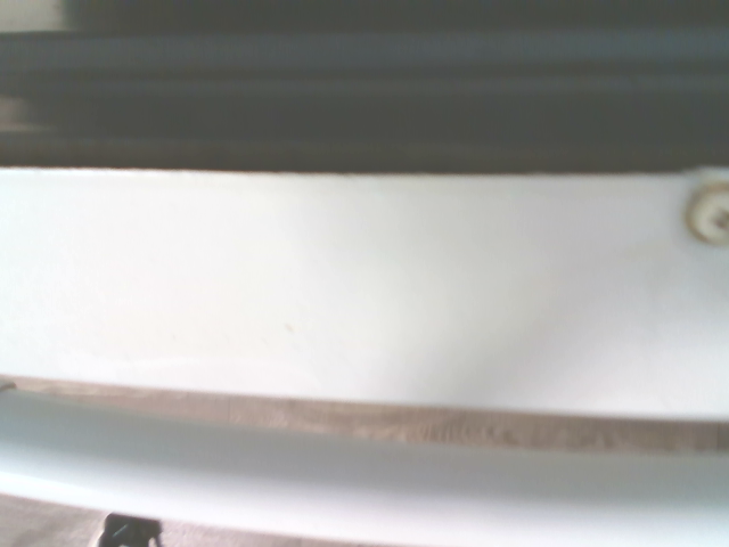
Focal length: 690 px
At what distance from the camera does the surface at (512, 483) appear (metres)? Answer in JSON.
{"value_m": 0.18}

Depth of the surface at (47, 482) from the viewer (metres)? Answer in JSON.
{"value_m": 0.18}

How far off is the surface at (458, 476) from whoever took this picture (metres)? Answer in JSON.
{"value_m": 0.18}

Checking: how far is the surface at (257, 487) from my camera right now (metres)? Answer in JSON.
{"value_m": 0.18}

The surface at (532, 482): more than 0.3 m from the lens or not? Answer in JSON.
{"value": false}

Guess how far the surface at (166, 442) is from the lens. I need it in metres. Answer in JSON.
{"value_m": 0.19}

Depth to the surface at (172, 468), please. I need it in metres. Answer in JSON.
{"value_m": 0.18}

